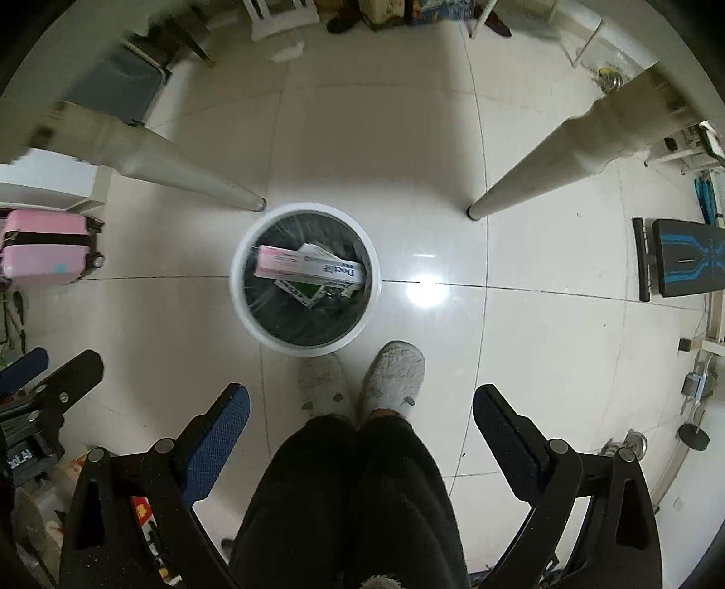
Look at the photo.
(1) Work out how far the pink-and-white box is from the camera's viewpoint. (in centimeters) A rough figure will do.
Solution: 44 centimetres.
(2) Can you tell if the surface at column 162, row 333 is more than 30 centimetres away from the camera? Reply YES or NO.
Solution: YES.
